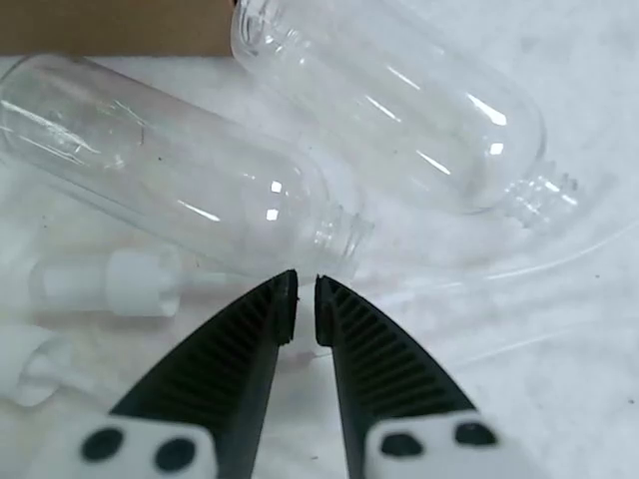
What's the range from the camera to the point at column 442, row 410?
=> Roughly 3.4 inches from the viewpoint.
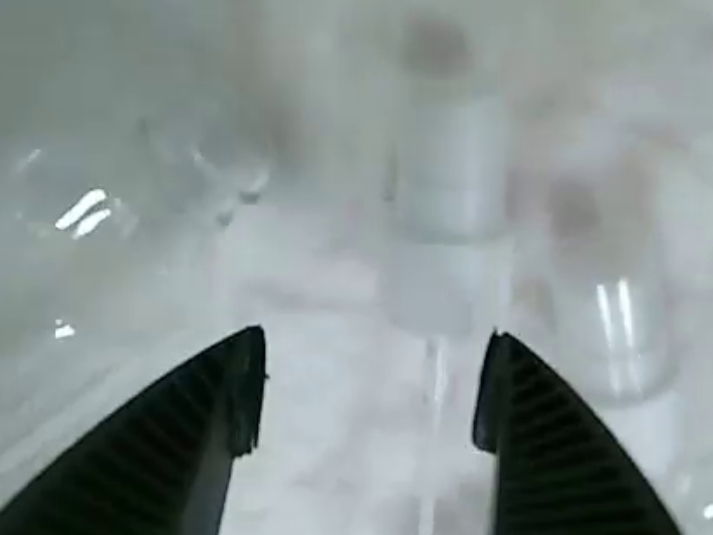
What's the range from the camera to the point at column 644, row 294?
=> Roughly 6.1 inches from the viewpoint.
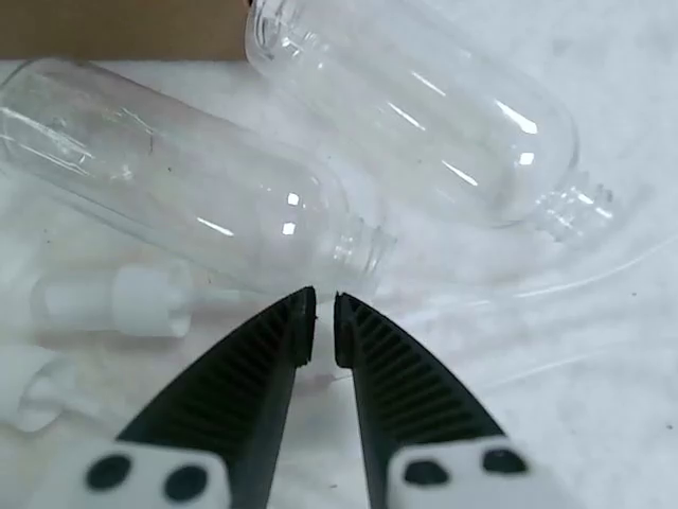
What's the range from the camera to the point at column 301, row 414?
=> Roughly 5.9 inches from the viewpoint.
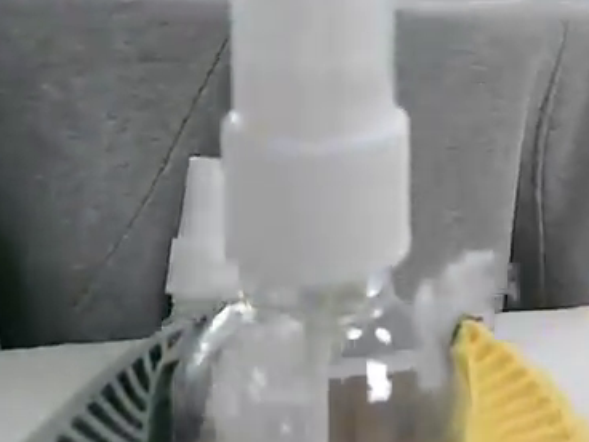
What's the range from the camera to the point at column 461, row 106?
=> Roughly 16.3 inches from the viewpoint.
